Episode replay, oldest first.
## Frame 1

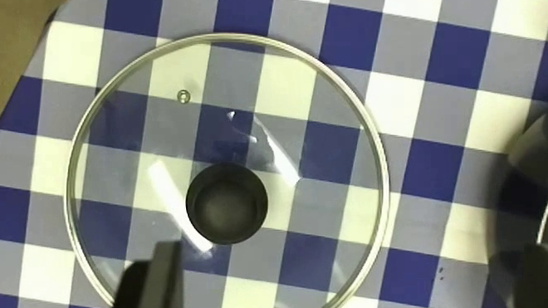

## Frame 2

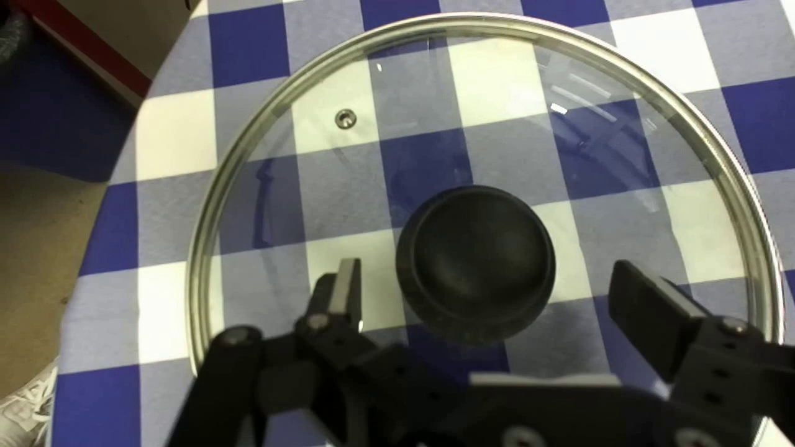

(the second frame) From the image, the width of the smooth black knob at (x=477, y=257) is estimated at 5.4 cm.
